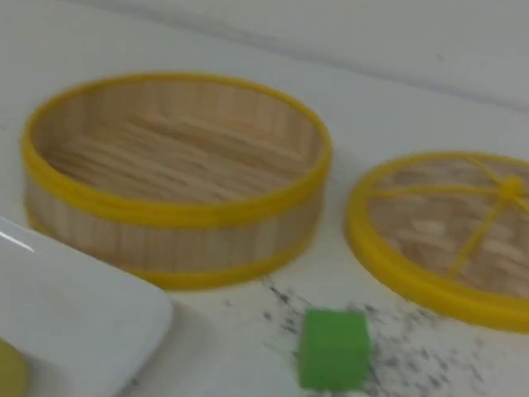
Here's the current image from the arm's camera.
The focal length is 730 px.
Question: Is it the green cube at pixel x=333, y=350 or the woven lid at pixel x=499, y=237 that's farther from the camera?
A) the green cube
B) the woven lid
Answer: B

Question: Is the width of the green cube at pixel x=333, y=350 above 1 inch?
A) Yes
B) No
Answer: A

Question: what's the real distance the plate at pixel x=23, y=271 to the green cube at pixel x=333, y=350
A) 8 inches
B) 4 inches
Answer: A

